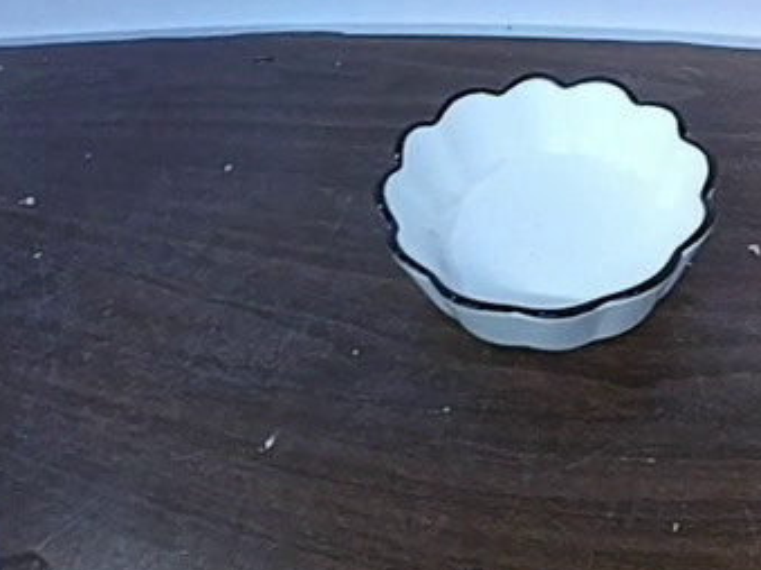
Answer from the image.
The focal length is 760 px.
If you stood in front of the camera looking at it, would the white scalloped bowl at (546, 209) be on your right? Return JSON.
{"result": "no"}
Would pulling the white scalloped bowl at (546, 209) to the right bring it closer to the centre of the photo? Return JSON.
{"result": "no"}
